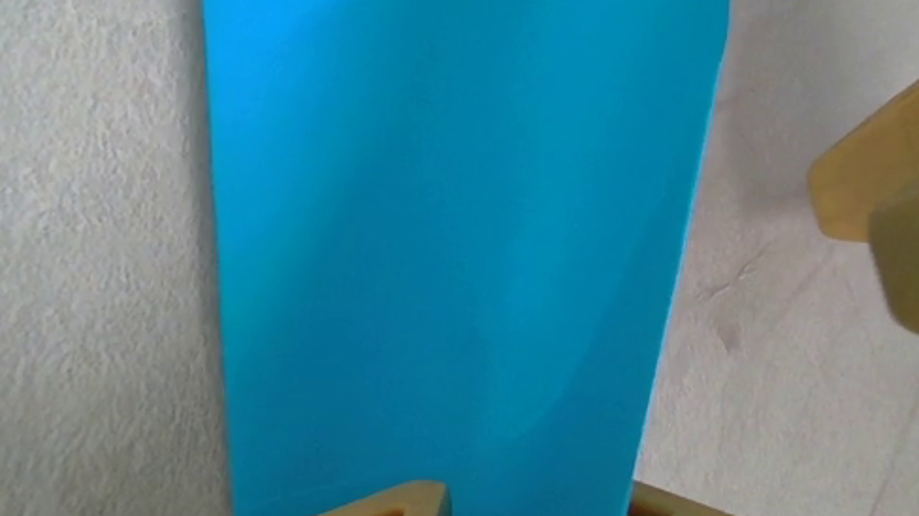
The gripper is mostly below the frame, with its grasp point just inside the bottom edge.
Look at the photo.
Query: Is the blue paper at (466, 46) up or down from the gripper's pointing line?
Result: Up.
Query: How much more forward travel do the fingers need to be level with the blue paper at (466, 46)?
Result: About 0.049 meters.
